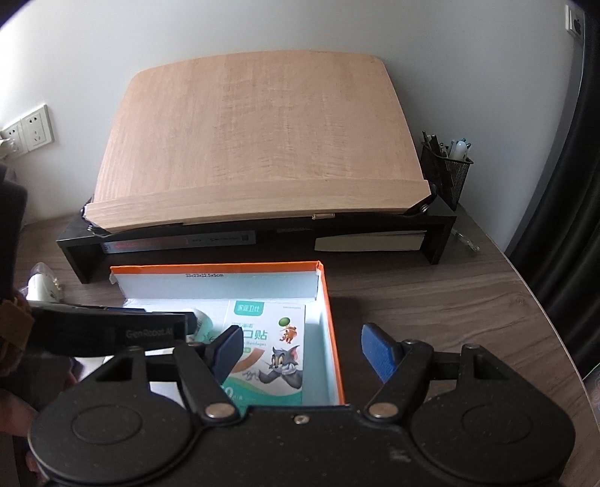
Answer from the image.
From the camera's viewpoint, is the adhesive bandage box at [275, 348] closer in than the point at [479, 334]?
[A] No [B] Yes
B
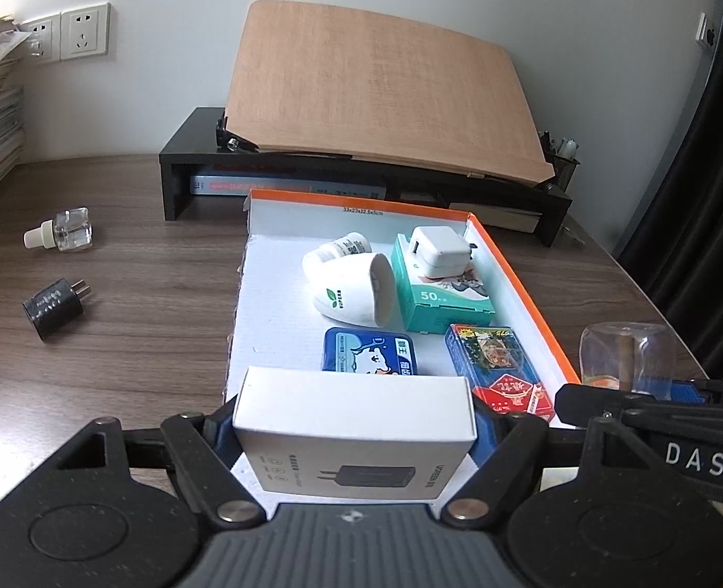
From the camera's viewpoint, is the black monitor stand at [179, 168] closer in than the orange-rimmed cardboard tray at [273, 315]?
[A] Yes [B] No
B
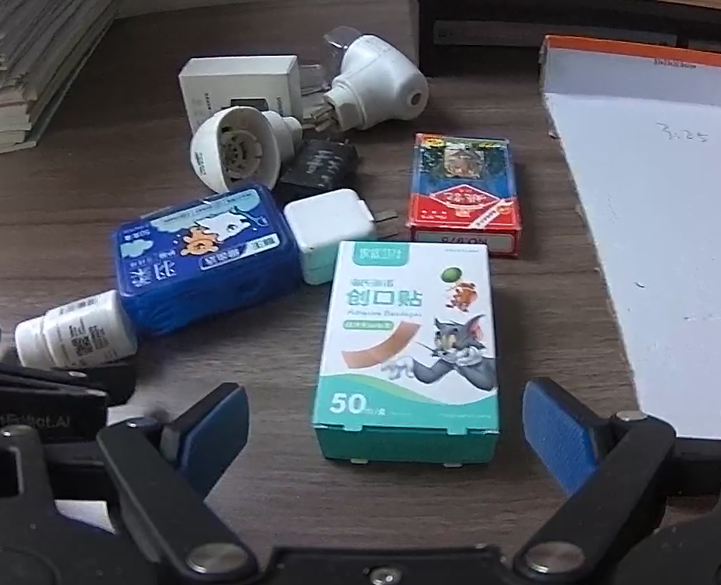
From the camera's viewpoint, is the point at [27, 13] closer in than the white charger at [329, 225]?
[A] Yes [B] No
B
